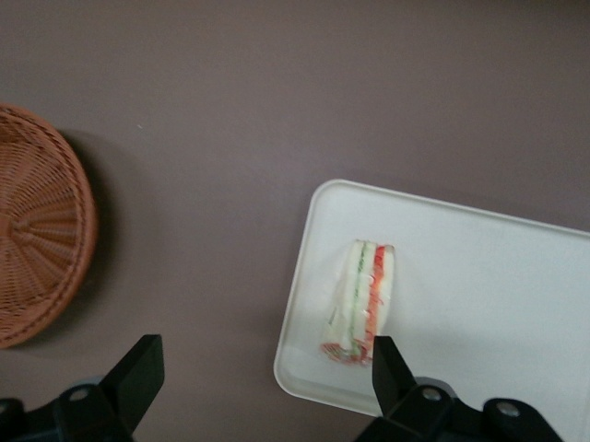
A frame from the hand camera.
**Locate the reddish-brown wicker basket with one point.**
[36, 250]

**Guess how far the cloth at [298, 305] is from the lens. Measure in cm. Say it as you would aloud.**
No cloth in this image.

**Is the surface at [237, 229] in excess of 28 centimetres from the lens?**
Yep.

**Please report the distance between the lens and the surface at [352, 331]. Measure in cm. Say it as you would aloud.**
Forty centimetres.

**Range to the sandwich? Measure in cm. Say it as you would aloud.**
Forty centimetres.

